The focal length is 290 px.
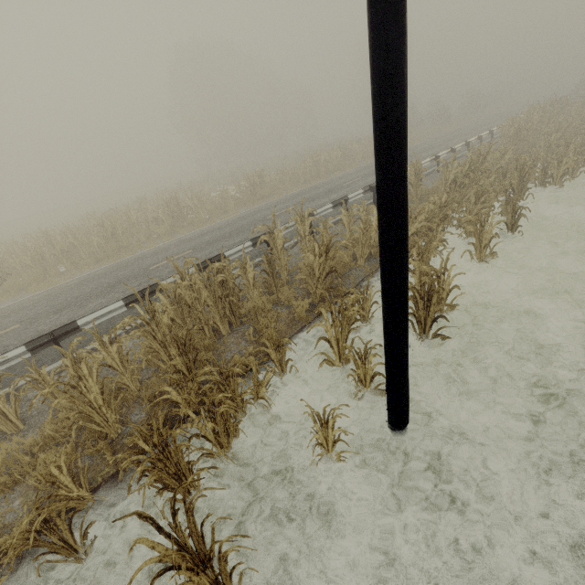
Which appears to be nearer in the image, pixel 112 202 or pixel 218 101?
pixel 112 202

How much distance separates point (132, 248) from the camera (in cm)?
1508

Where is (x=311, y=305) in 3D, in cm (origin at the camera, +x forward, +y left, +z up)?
(703, -45, -32)

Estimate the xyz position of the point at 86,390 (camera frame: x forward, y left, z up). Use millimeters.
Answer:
(4133, 2912, -1388)

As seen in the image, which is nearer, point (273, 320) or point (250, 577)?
point (250, 577)

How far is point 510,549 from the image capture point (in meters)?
3.08

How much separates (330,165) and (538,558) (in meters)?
25.5

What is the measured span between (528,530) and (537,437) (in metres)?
1.29

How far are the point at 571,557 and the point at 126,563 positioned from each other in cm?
496

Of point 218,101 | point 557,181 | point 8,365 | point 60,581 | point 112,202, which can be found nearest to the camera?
point 60,581

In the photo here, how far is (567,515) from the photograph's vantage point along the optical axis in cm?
323

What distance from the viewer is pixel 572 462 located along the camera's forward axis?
367cm

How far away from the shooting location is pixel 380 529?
3.44 m

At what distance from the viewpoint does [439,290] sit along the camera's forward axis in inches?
231

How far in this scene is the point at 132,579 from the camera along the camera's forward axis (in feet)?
7.73

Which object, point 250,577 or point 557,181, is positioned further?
point 557,181

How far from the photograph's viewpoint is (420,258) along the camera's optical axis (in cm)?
672

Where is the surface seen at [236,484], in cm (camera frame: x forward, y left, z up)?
(420, 81, -276)

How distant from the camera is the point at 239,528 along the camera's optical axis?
3711 mm

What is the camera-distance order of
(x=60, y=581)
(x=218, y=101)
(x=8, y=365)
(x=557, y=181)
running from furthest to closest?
(x=218, y=101), (x=557, y=181), (x=8, y=365), (x=60, y=581)

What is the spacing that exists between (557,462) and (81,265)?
58.0 ft
